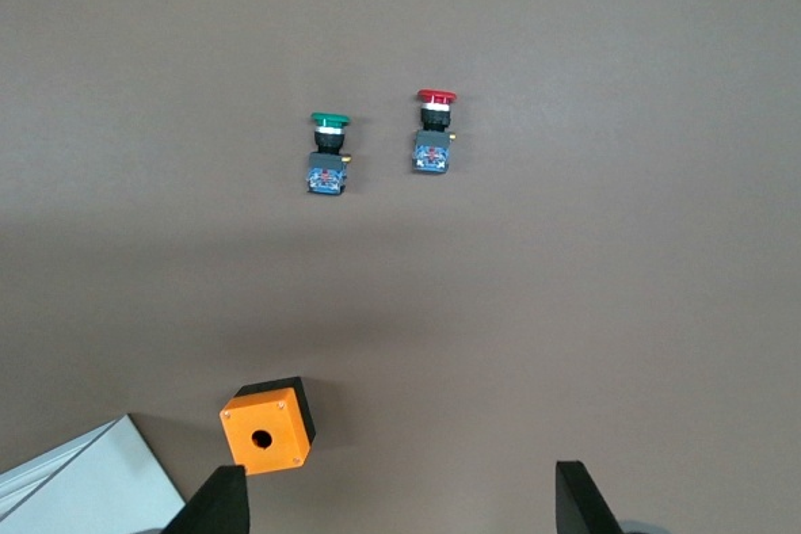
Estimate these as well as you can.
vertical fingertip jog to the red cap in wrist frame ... Up by 20 centimeters.
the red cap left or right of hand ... Right.
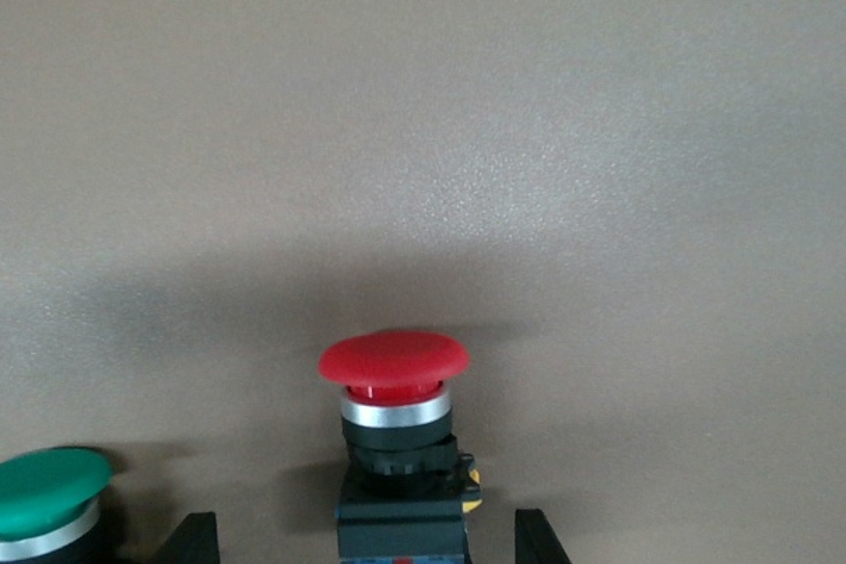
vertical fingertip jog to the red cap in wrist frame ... Up by 5 centimeters.
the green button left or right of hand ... Left.
